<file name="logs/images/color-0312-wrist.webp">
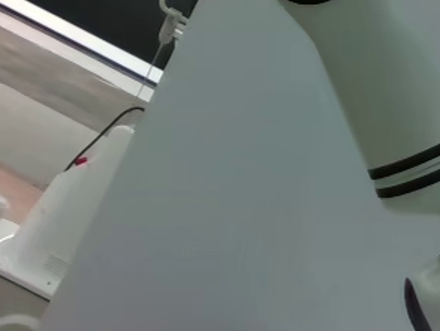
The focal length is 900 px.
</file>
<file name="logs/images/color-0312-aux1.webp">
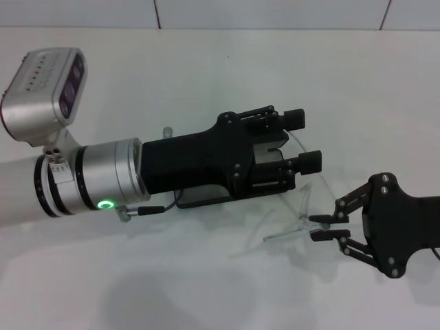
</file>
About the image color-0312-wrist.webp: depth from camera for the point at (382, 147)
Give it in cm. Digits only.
45.7

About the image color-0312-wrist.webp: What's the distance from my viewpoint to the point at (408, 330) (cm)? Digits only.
75.8

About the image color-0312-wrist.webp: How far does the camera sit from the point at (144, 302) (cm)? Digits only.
81.0

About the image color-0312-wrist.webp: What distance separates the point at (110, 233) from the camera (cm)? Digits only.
81.3

